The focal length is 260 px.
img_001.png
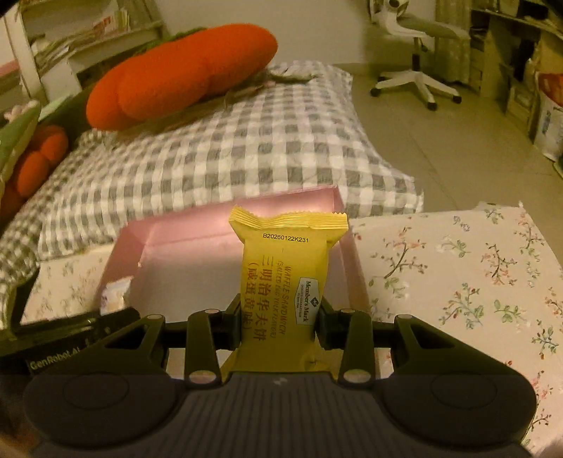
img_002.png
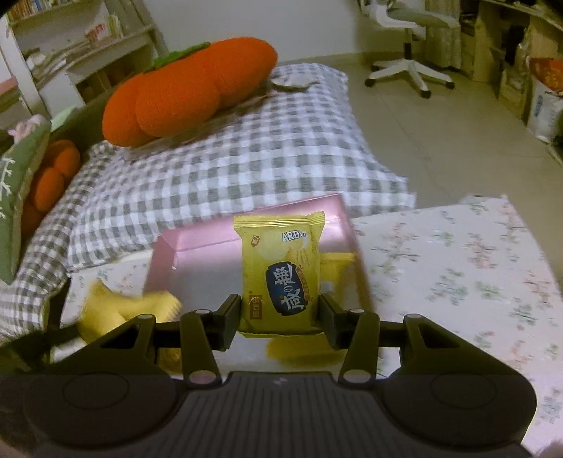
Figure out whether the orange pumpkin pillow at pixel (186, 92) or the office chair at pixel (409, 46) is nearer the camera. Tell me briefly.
The orange pumpkin pillow, by the look of it.
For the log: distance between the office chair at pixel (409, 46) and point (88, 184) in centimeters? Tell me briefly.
It comes to 171.0 cm.
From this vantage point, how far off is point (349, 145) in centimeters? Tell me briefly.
About 34.5 cm.
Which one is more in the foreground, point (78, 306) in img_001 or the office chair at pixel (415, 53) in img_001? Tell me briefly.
It looks like point (78, 306) in img_001 is nearer.
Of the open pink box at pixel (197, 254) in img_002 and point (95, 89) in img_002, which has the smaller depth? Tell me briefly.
The open pink box at pixel (197, 254) in img_002 is nearer.
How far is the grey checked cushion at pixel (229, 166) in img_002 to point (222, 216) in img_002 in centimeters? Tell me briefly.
The distance is about 7.3 cm.
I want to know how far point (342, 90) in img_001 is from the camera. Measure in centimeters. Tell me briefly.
Close to 47.3 cm.
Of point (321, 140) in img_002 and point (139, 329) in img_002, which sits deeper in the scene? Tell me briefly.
Point (321, 140) in img_002 is further away.
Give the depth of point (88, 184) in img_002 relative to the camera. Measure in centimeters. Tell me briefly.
49.8 cm or so.
